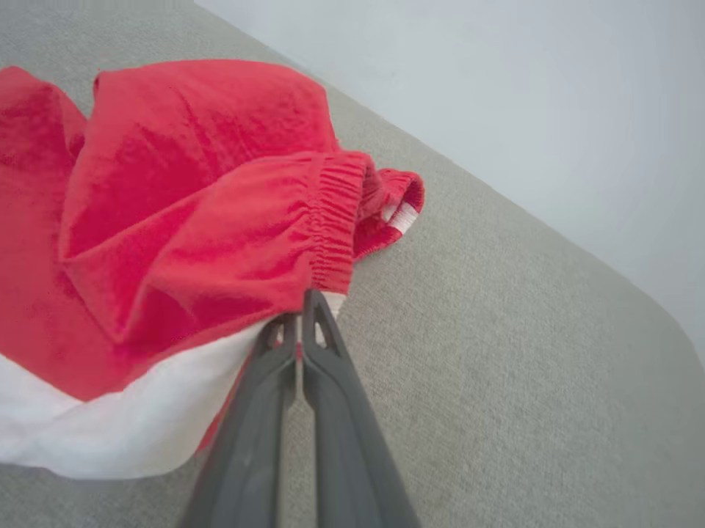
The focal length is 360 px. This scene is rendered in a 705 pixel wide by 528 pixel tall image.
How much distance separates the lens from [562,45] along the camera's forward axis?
1.556 ft

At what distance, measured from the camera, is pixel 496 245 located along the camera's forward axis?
1.048 ft

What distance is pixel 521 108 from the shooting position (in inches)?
20.59

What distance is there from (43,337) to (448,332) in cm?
21.2

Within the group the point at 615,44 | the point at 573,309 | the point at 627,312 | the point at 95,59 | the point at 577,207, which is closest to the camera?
the point at 95,59

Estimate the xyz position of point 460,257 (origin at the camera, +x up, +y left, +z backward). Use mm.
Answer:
(4, -82, -282)

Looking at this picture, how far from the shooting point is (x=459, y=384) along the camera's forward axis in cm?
20.8

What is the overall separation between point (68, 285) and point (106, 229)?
0.031m

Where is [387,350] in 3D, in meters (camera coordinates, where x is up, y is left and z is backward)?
(-0.049, -0.020, -0.200)

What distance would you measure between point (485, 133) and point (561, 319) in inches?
13.74

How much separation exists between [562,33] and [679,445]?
1.501ft

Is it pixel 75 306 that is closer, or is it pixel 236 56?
pixel 75 306

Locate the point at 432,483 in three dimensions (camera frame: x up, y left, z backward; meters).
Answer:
(-0.106, -0.039, -0.168)

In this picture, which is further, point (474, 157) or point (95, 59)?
point (474, 157)

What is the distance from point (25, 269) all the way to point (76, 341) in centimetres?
4.4

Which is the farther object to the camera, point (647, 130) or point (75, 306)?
point (647, 130)

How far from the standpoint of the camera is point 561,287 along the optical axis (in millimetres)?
328

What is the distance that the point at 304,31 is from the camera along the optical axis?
0.559m

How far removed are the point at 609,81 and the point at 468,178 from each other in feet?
0.827

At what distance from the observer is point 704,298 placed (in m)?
0.564

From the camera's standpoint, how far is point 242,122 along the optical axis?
201mm

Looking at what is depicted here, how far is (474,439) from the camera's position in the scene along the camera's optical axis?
7.53 inches

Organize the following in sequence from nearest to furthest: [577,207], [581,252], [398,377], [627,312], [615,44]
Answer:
[398,377] < [627,312] < [581,252] < [615,44] < [577,207]
